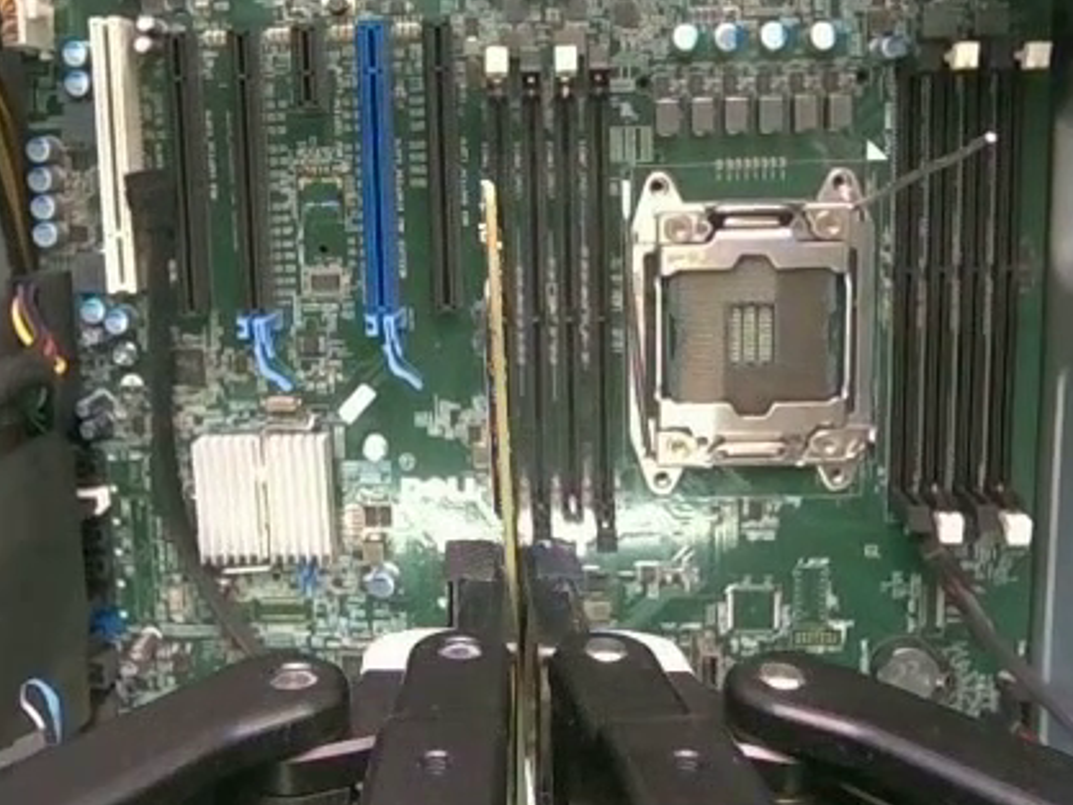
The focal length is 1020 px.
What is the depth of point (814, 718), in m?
0.094
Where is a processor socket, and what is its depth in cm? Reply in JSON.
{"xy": [750, 353], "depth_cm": 32.1}
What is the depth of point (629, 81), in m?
0.316
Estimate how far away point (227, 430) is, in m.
0.337
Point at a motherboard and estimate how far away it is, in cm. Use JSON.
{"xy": [732, 96], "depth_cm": 31.3}
